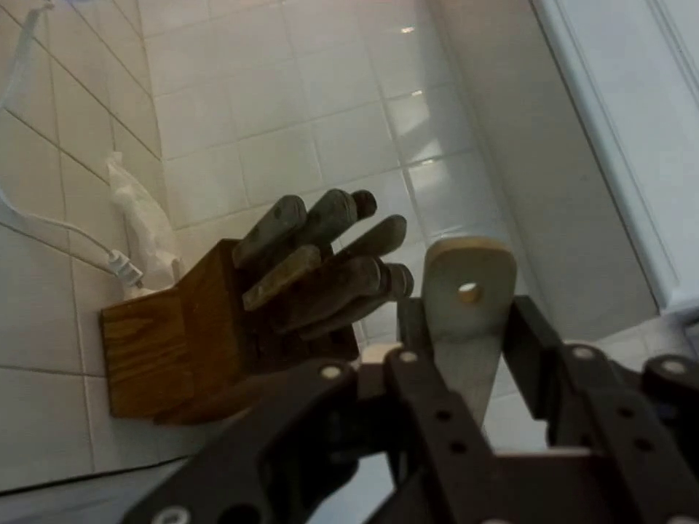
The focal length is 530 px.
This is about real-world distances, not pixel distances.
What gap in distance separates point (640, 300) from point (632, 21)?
0.238 m

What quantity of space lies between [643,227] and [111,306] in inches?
17.91

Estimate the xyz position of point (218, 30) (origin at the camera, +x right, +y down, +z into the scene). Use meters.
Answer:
(-0.197, -0.350, 0.817)

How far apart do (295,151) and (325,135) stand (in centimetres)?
4.7

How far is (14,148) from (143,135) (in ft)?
0.920

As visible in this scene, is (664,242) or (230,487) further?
(664,242)

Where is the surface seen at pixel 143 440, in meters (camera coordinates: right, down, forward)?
(-0.195, 0.170, 0.516)

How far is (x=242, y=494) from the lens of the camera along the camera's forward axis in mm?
85

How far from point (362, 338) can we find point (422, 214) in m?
0.182

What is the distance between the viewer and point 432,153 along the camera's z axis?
2.388 feet

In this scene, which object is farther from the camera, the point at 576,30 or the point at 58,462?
the point at 576,30

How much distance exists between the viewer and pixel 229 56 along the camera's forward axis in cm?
80.3

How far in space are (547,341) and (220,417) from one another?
21.59 inches

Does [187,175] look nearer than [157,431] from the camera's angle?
No

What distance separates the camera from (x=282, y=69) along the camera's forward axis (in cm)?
78.8

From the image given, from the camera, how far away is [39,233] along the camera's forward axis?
17.63 inches

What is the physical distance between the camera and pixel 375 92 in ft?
2.500

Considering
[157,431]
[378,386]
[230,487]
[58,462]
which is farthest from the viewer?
[157,431]

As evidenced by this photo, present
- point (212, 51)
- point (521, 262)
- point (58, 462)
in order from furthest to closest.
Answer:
point (212, 51) > point (521, 262) > point (58, 462)

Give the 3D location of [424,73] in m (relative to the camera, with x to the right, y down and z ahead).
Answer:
(0.108, -0.269, 0.761)

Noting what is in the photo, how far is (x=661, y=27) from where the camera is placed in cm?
44.2

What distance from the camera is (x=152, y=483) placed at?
519 millimetres

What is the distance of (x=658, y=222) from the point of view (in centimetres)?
39.2
